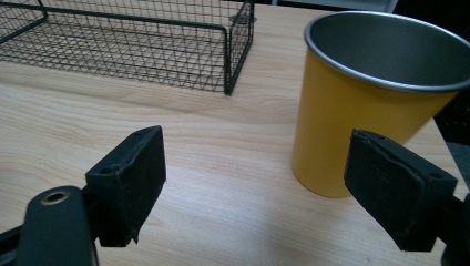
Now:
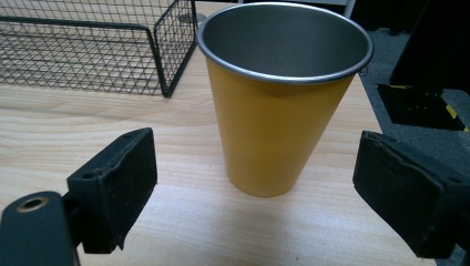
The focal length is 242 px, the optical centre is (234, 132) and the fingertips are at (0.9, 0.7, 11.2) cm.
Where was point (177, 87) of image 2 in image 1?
[236, 85]
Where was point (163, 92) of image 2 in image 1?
[226, 89]
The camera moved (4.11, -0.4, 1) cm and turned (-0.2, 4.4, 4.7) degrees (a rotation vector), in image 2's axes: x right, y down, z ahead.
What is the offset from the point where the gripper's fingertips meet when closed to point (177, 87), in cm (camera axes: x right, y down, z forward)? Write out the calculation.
In image 1: (236, 85)
Lens distortion: small
Without the rotation = (236, 85) rotated by (0.2, -4.4, -4.7) degrees = (213, 85)
Parallax in x = 213 - 177 = 36 px
Pixels from centre = 213 - 234 = -21 px
Depth = (focal length · move right - pixels from centre · move ahead) / parallax = (242 · 4.11 - (-21) · 1) / 36 = (994.62 - (-21)) / 36 = 1015.62 / 36 = 28.2 cm
Right of the camera = (x - centre x) · depth / focal length = (177 - 234) · 28.2 / 242 = -6.6 cm
Down from the camera = (y - centre y) · depth / focal length = (87 - 132) · 28.2 / 242 = -5.2 cm
From the fingertips = (right, down, depth) - fingertips = (-6.6, -5.2, 28.2) - (0.9, 0.7, 11.2) = (-7.5, -5.9, 17.0) cm
Is that point where the fingertips would close? no
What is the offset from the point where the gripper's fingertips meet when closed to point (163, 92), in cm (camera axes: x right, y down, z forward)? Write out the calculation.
In image 1: (226, 89)
Lens distortion: small
Without the rotation = (226, 89) rotated by (0.2, -4.4, -4.7) degrees = (204, 89)
Parallax in x = 204 - 163 = 41 px
Pixels from centre = 204 - 234 = -30 px
Depth = (focal length · move right - pixels from centre · move ahead) / parallax = (242 · 4.11 - (-30) · 1) / 41 = (994.62 - (-30)) / 41 = 1024.62 / 41 = 25.0 cm
Right of the camera = (x - centre x) · depth / focal length = (163 - 234) · 25.0 / 242 = -7.3 cm
Down from the camera = (y - centre y) · depth / focal length = (92 - 132) · 25.0 / 242 = -4.1 cm
From the fingertips = (right, down, depth) - fingertips = (-7.3, -4.1, 25.0) - (0.9, 0.7, 11.2) = (-8.2, -4.8, 13.8) cm
Is that point where the fingertips would close? no
